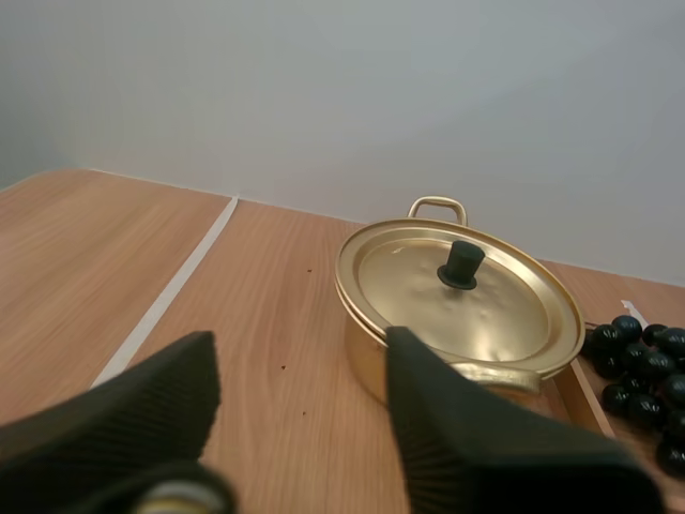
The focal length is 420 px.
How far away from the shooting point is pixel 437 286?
27.9 cm

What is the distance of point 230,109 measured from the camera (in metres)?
0.449

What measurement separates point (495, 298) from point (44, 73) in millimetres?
512

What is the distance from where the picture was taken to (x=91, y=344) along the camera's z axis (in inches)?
11.21

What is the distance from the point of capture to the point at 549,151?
0.442m

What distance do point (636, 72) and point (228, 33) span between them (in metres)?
0.399

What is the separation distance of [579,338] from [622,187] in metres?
0.282

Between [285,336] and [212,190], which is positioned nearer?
[285,336]

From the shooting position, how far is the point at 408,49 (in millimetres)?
403

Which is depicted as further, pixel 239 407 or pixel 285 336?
pixel 285 336

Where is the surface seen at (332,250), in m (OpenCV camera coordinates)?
(-0.019, -0.006, 0.444)

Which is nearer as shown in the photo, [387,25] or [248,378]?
[248,378]

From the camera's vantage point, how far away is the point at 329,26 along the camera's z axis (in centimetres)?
39.8

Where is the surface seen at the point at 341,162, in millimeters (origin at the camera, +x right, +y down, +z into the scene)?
(-9, -105, 468)

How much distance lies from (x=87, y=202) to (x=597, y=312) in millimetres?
549

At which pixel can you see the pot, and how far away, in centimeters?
[369, 359], 26.4 centimeters

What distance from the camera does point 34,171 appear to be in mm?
512

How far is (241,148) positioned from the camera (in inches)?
18.55
